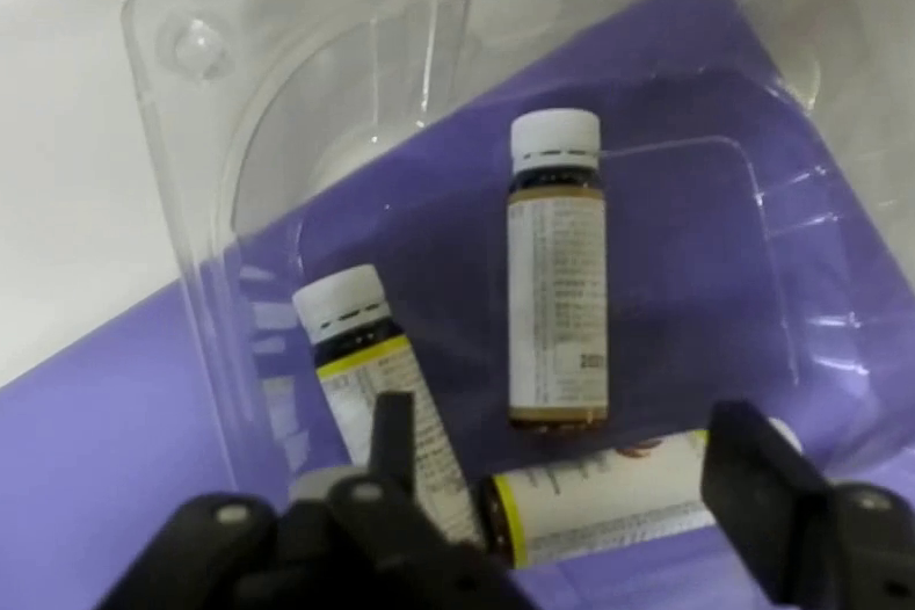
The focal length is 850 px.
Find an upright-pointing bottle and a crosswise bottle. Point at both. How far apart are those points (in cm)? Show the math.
Upright-pointing bottle: pixel (558, 302), depth ~ 20.2 cm
Crosswise bottle: pixel (610, 496), depth ~ 20.3 cm
Difference in the image plane ~ 4.8 cm
Depth difference = 20.3 - 20.2 = 0.1 cm
Total distance = sqrt(difference in the image plane**2 + depth difference**2) = sqrt(4.8**2 + 0.1**2) = 4.8 cm
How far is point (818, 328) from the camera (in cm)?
23.3
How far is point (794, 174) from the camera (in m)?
0.234
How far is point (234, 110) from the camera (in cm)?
22.2
